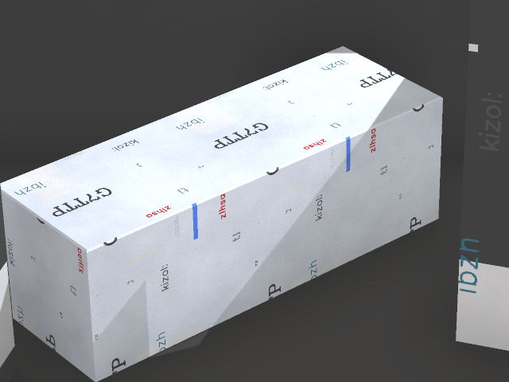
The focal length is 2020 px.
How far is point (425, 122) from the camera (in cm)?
95.9
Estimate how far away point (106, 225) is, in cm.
86.5
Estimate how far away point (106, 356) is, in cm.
88.1
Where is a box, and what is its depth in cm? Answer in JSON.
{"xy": [219, 208], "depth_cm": 89.0}
